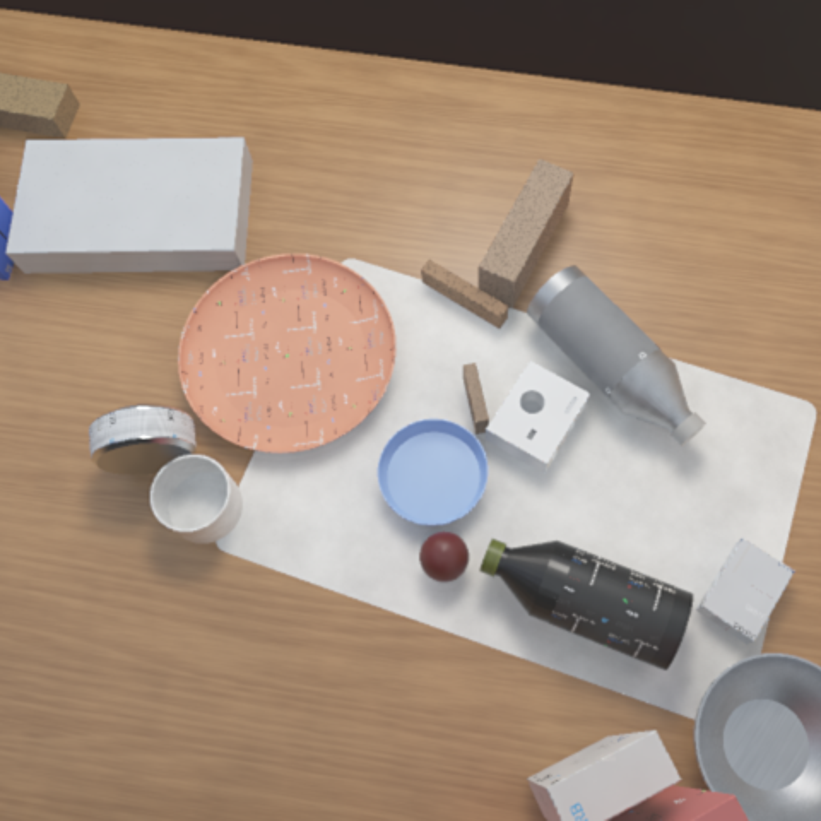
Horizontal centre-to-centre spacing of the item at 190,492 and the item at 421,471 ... 20 cm
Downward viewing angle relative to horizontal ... 69°
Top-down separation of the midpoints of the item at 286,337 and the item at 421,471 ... 18 cm
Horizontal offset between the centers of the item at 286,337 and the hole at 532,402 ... 23 cm
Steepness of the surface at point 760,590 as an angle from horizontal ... 0°
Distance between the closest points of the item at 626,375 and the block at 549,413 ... 1 cm
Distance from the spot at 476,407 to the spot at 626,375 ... 13 cm
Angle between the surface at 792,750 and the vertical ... 90°
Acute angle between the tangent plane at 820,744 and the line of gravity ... 55°
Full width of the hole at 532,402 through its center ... 2 cm
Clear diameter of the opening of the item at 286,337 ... 20 cm
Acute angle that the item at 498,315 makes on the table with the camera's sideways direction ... 35°
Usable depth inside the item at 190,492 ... 4 cm
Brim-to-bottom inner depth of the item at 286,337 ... 2 cm
